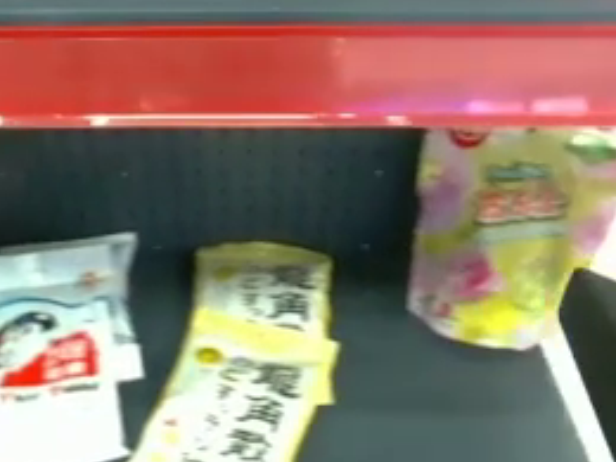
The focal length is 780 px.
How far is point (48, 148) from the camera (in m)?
0.74
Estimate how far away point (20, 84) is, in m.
0.33
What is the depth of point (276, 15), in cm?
31.1
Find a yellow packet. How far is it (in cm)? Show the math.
Position in the image: (247, 382)
Endpoints: (166, 389), (298, 441)
Span in the image = √((298 - 166)² + (441 - 389)²) = 142 px
True span ≈ 12.1 cm
Depth = focal length × true span / span in the image = 780 × 12.1 / 142 = 66.5 cm
